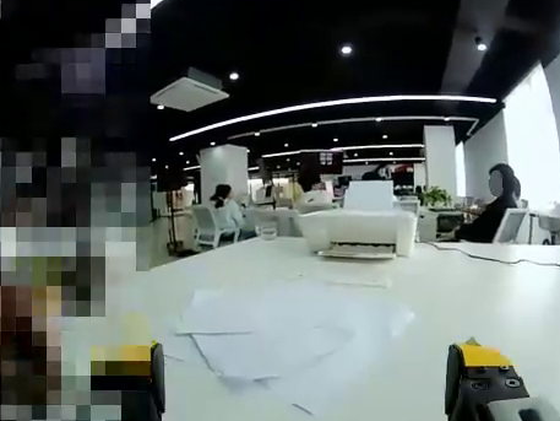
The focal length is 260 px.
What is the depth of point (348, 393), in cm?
24.7
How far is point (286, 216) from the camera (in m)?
1.36
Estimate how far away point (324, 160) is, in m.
3.40
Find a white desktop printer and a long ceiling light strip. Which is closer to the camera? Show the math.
White desktop printer: pixel (337, 233), depth ≈ 93.8 cm
Long ceiling light strip: pixel (400, 97), depth ≈ 365.9 cm
Comparison: 93.8 < 365.9
Answer: white desktop printer
